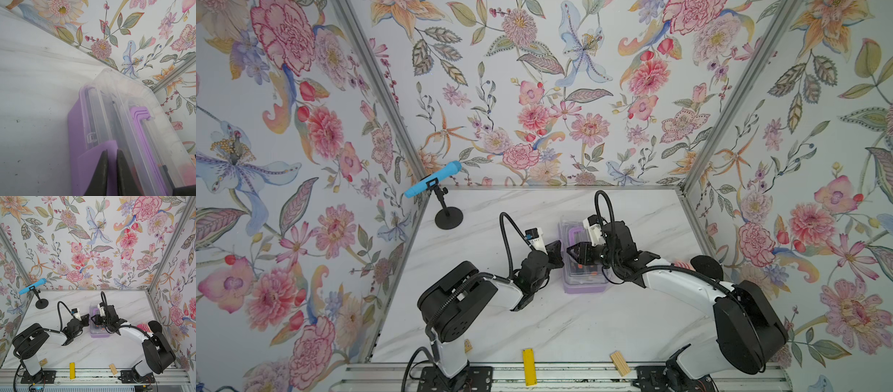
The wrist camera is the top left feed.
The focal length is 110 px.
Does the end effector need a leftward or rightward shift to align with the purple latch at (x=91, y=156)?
Left, as far as I can tell.

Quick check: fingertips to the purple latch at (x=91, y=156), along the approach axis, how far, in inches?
0.6 inches ahead.

